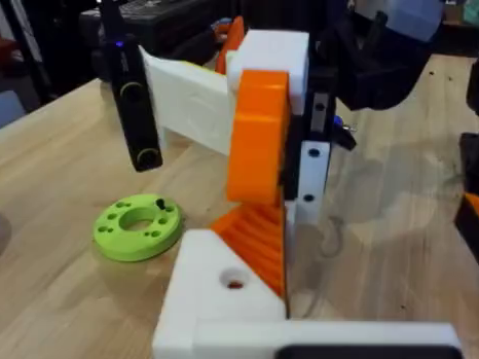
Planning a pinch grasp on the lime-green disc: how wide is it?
8.9 cm.
